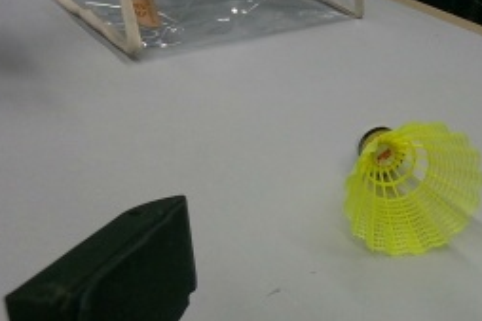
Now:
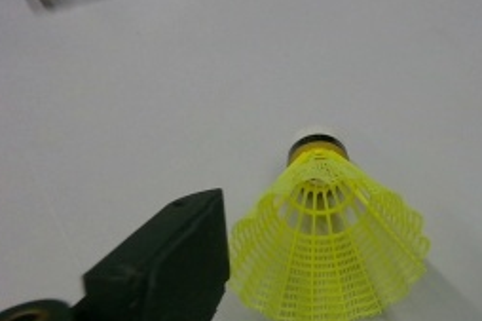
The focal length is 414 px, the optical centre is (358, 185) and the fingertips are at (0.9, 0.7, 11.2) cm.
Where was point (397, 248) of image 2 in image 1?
[455, 199]
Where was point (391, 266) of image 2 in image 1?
[454, 210]
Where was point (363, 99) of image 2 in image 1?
[405, 109]
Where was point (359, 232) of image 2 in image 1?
[421, 192]
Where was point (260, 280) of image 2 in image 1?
[359, 219]
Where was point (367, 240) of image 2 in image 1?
[429, 196]
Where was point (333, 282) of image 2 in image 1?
[406, 227]
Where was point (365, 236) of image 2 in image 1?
[427, 194]
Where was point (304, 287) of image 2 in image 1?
[386, 231]
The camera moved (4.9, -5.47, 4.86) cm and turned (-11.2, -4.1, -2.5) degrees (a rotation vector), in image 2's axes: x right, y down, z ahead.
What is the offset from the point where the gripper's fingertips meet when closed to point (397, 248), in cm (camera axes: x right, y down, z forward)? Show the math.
In image 1: (455, 199)
Lens distortion: small
Without the rotation = (455, 199) rotated by (11.2, 4.1, 2.5) degrees = (489, 122)
Shift in y = 122 - 248 = -126 px
Pixels from centre = 122 - 185 = -63 px
Depth = (focal length * move down - pixels from centre * move ahead) / shift = (414 * (-5.47) - (-63) * 4.86) / (-126) = (-2264.58 - (-306.18)) / (-126) = -1958.4 / (-126) = 15.5 cm
Right of the camera = (x - centre x) * depth / focal length = (397 - 358) * 15.5 / 414 = 1.5 cm
Down from the camera = (y - centre y) * depth / focal length = (248 - 185) * 15.5 / 414 = 2.4 cm
From the fingertips = (right, down, depth) - fingertips = (1.5, 2.4, 15.5) - (0.9, 0.7, 11.2) = (0.6, 1.7, 4.3) cm
Between the fingers? no
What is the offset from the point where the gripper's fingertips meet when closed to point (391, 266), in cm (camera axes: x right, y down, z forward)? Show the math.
In image 1: (454, 210)
Lens distortion: small
Without the rotation = (454, 210) rotated by (11.2, 4.1, 2.5) degrees = (487, 133)
Shift in y = 133 - 266 = -133 px
Pixels from centre = 133 - 185 = -52 px
Depth = (focal length * move down - pixels from centre * move ahead) / shift = (414 * (-5.47) - (-52) * 4.86) / (-133) = (-2264.58 - (-252.72)) / (-133) = -2011.86 / (-133) = 15.1 cm
Right of the camera = (x - centre x) * depth / focal length = (391 - 358) * 15.1 / 414 = 1.2 cm
Down from the camera = (y - centre y) * depth / focal length = (266 - 185) * 15.1 / 414 = 3.0 cm
From the fingertips = (right, down, depth) - fingertips = (1.2, 3.0, 15.1) - (0.9, 0.7, 11.2) = (0.3, 2.3, 3.9) cm
Between the fingers? no
